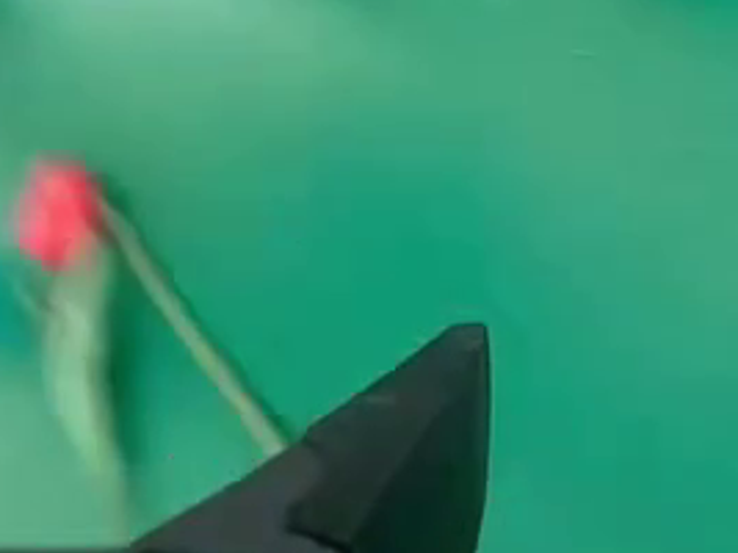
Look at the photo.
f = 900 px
- the spot at 59,501 camera range: 40.2 cm.
- the spot at 120,294 depth from viewpoint: 40.7 cm.
- the spot at 45,518 depth from viewpoint: 40.6 cm.
- farther from lens, the spot at 653,485 or the spot at 64,512: The spot at 64,512.
- lens-to-spot at 521,283 distance: 27.9 cm.
- the spot at 73,230 depth: 40.7 cm.
- the spot at 64,512 ↔ the spot at 120,294 distance: 8.7 cm.
- distance between the spot at 45,518 and the spot at 59,501: 1.1 cm.
